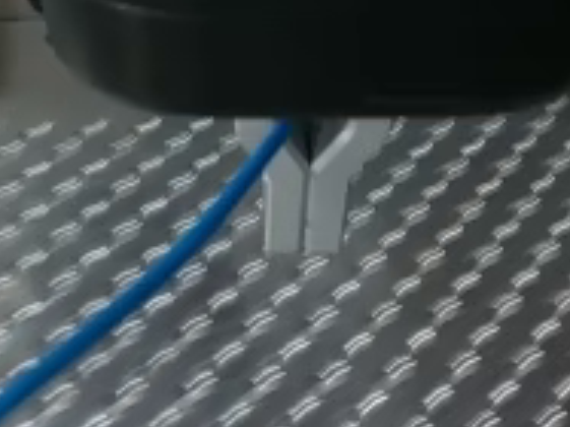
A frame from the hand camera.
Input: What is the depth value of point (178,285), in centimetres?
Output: ~29.5 centimetres.
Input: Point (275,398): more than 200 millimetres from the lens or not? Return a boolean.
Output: True
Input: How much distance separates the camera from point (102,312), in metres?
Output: ~0.279 metres.
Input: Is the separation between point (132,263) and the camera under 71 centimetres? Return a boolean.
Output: True
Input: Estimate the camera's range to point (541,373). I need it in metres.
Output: ~0.287 metres.
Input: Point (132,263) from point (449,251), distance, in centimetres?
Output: ~10.6 centimetres.
